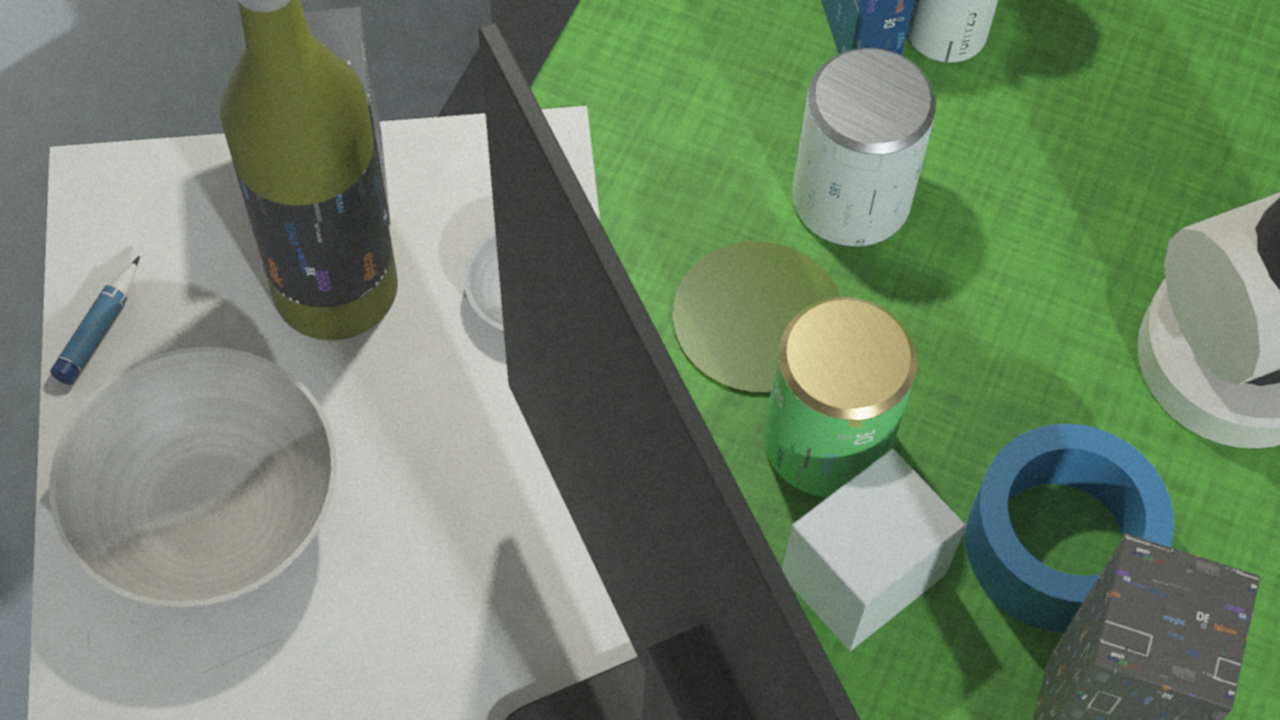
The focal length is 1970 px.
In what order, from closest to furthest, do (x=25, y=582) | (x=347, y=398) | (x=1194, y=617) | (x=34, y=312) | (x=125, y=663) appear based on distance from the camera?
(x=1194, y=617), (x=125, y=663), (x=347, y=398), (x=34, y=312), (x=25, y=582)

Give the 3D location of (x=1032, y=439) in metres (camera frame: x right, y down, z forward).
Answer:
(0.219, 0.044, 1.099)

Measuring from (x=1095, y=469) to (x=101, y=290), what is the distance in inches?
23.19

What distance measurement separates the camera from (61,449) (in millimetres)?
1081

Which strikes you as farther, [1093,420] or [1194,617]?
[1093,420]

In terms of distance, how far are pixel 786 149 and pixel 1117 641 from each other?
449 mm

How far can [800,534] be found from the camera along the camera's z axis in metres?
1.044

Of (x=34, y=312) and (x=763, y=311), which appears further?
(x=34, y=312)

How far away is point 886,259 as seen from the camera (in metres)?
1.208

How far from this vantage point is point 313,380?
1.159 meters

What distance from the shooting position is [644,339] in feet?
2.366

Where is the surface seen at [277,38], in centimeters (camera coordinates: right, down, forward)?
(-17.5, -15.5, 95.0)

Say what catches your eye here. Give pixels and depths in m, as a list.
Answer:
- bowl (193, 477): 1.124 m

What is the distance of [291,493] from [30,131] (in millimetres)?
449

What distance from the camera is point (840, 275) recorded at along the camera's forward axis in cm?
120.2

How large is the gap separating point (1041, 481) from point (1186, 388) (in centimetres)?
9.9

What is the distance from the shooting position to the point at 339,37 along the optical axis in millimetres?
1118

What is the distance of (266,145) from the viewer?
1000 millimetres
